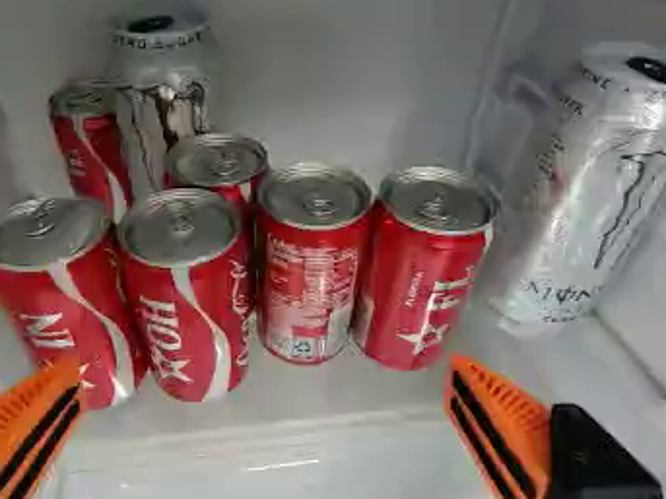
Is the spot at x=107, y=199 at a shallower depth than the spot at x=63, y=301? No.
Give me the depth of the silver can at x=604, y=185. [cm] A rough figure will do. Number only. 23
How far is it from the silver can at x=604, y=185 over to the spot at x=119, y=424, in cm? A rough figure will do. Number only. 40
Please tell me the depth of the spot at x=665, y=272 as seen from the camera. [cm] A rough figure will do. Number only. 27
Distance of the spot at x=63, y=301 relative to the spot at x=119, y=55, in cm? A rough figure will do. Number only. 15
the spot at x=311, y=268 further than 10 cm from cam Yes.
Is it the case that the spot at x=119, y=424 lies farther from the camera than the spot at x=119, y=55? Yes.
